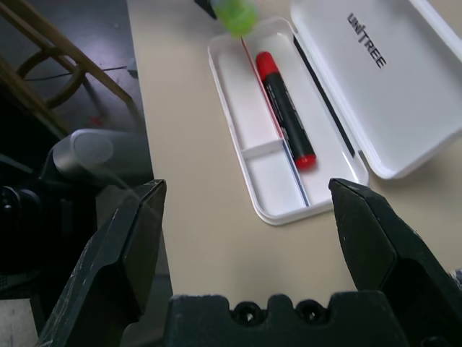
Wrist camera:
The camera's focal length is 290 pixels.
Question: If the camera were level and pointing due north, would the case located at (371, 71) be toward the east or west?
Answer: east

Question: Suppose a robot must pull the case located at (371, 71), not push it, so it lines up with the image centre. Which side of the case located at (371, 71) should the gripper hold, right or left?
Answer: left

